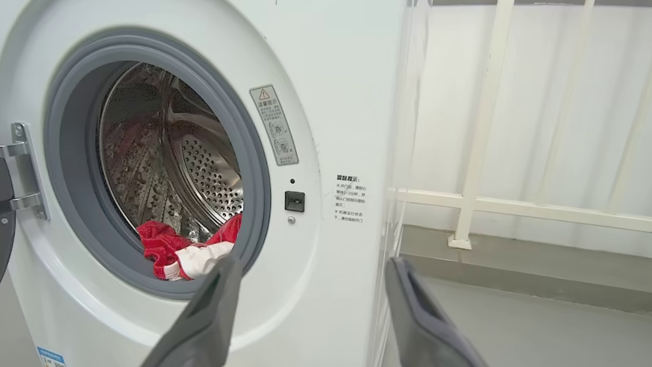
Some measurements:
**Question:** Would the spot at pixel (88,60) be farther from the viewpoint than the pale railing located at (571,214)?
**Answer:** No.

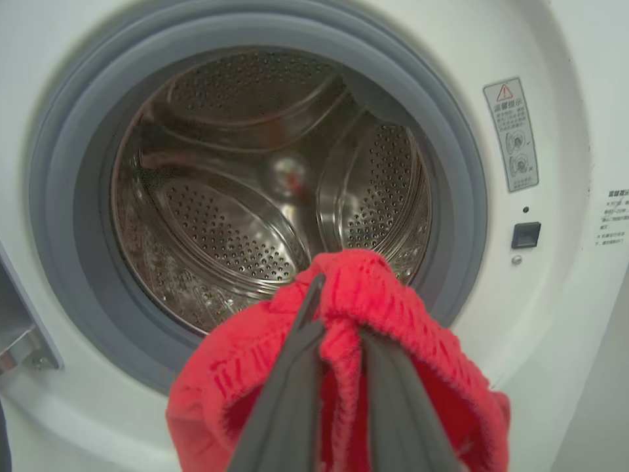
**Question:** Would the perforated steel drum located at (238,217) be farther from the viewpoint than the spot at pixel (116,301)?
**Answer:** Yes.

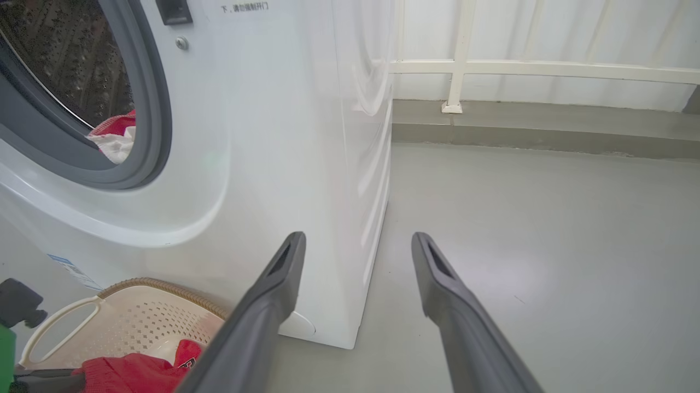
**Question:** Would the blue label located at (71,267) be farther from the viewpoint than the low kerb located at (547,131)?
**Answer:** No.

